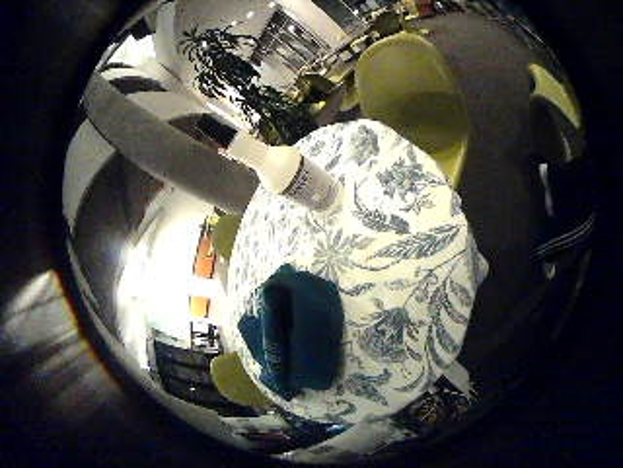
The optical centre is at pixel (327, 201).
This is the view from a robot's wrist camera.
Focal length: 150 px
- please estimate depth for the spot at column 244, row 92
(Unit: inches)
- The camera is 51.6 inches from the spot at column 244, row 92.
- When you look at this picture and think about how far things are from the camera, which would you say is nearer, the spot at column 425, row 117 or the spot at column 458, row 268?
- Closer: the spot at column 458, row 268
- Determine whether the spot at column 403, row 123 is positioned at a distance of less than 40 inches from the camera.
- yes
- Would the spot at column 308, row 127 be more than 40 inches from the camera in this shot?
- yes
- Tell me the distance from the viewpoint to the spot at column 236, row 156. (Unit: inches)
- 7.1 inches from the camera.
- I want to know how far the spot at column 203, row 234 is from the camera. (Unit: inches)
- It's 155.2 inches away.
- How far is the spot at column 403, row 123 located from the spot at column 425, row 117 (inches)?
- ~3.8 inches
